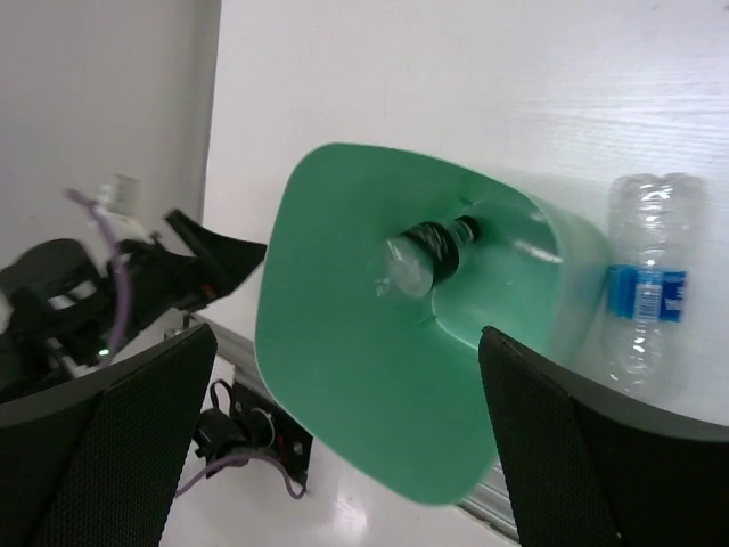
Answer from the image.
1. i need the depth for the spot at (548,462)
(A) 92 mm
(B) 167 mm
A
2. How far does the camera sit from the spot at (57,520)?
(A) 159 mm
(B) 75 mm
B
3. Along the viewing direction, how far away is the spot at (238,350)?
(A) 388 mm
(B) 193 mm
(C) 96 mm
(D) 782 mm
D
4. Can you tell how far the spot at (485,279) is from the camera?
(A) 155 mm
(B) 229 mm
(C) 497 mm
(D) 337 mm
C
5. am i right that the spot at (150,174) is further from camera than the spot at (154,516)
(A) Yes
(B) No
A
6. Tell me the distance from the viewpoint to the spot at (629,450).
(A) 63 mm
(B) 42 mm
A
